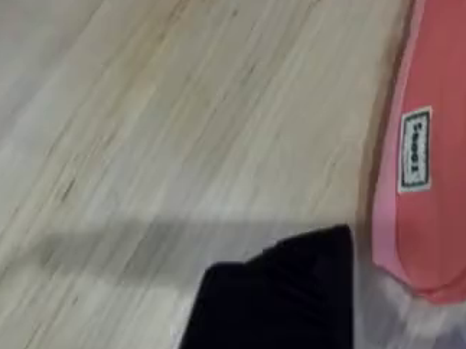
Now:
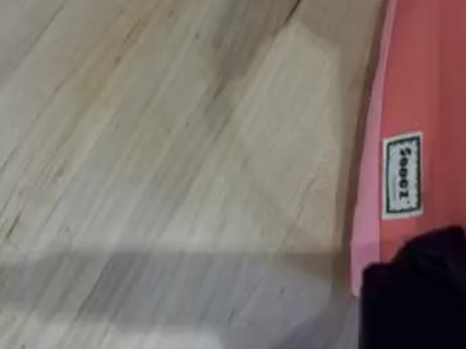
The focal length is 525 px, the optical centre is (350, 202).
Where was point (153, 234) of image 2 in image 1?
[192, 200]
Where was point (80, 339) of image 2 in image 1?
[126, 293]
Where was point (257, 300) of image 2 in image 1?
hidden
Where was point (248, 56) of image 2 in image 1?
[283, 33]
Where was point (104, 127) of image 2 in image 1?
[149, 100]
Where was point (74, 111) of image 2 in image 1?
[122, 85]
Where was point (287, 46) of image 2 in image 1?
[321, 23]
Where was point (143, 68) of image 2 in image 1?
[185, 44]
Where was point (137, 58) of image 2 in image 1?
[179, 35]
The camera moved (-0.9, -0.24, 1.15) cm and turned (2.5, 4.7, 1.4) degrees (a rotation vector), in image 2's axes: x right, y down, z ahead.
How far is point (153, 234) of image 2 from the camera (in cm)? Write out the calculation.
Match in image 1: (192, 200)
Lens distortion: small
Corrected for the turn = (192, 200) rotated by (-2.5, -4.7, -1.4) degrees = (144, 228)
Parallax in x = 144 − 153 = -9 px, too small to triangulate
Estimated depth ≈ 23.6 cm
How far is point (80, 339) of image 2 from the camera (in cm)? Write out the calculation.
Match in image 1: (126, 293)
Lens distortion: small
Corrected for the turn = (126, 293) rotated by (-2.5, -4.7, -1.4) degrees = (74, 327)
Parallax in y = 327 − 339 = -12 px
Pixels from centre = 327 − 202 = 125 px
Depth = (focal length × move down − pixels from centre × move ahead) / parallax = (525 × (-0.24) − 125 × 1.15) / (-12) = (-126 − 143.75) / (-12) = -269.75 / (-12) = 22.5 cm
